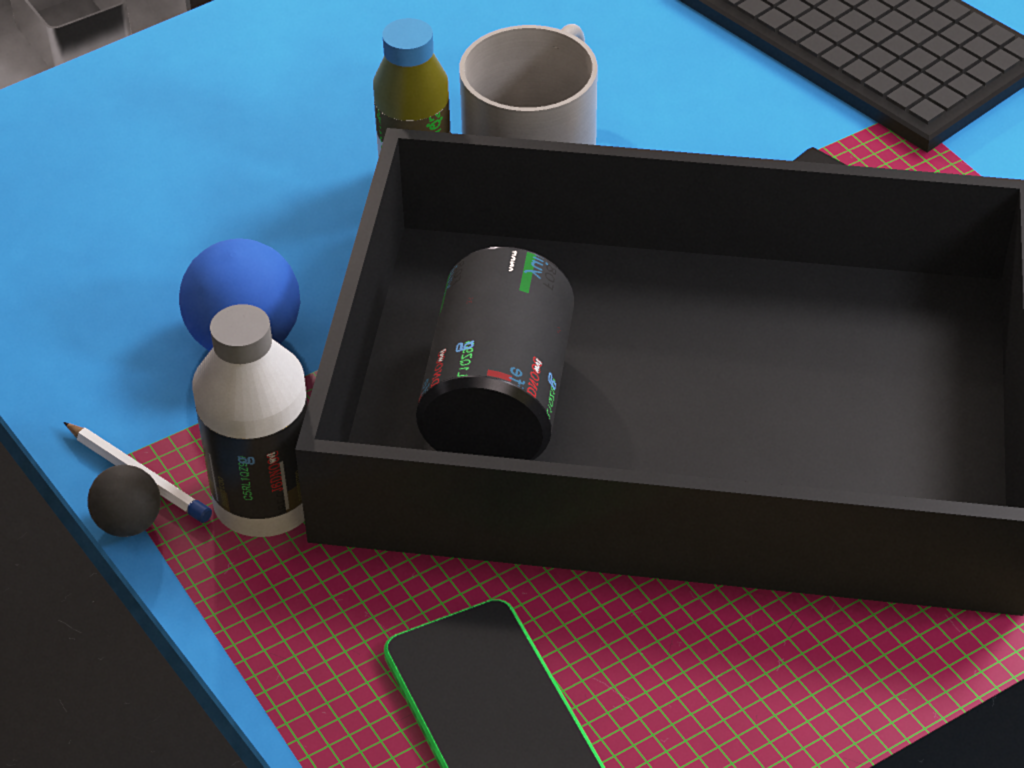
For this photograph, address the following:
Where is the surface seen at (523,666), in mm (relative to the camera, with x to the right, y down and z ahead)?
(6, 143, 1090)

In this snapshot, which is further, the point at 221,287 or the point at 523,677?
the point at 221,287

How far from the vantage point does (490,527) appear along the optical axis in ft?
3.700

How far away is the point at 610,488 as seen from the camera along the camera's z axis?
109.2 centimetres

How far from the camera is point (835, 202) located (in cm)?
126.4

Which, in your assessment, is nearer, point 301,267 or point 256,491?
point 256,491

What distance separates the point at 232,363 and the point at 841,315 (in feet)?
1.259

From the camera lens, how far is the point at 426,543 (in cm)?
114.5

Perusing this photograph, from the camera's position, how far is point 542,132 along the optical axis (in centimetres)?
129.1

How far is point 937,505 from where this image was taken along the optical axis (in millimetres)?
1073

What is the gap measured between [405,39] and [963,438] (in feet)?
1.309

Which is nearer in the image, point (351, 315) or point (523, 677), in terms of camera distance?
point (523, 677)

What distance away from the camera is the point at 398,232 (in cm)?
130.8

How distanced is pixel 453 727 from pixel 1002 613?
0.963 feet

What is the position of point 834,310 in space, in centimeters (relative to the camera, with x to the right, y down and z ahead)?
(19.1, -4.3, 127.2)

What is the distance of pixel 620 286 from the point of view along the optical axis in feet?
4.230

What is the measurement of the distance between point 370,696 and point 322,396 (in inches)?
6.29
